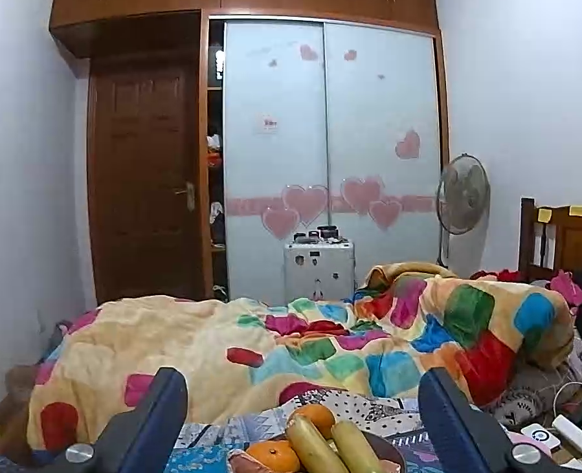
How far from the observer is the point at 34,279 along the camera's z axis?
1911 millimetres

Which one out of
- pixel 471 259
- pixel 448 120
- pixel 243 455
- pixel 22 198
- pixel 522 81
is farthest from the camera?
pixel 448 120

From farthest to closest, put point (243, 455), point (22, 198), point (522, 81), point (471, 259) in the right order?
point (471, 259), point (22, 198), point (522, 81), point (243, 455)

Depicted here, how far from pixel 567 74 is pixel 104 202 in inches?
116.34

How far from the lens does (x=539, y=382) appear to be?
76.6 cm

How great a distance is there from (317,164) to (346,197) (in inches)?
10.42

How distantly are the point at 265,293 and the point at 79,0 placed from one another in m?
2.26

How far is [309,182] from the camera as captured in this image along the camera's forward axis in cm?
235.3

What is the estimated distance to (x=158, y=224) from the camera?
2777mm

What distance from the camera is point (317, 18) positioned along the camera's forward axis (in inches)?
87.84

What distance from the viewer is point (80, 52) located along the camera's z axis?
243.2 centimetres

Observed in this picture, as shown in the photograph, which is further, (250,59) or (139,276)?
(139,276)

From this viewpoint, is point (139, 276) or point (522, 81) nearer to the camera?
point (522, 81)

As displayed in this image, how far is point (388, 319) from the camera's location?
119.2cm

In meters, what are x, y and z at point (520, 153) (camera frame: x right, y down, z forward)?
(1.147, -0.445, 1.744)

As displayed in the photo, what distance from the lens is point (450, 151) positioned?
2.43 metres

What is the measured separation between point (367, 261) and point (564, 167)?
1304 millimetres

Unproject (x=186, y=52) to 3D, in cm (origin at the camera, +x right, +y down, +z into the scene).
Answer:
(-78.2, -139.3, 269.3)

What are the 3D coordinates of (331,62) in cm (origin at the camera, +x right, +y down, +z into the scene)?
(24.0, -108.7, 230.3)

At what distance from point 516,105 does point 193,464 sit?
2062mm

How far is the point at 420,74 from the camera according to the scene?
2.39 metres

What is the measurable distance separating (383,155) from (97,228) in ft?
6.82

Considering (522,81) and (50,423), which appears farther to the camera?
(522,81)
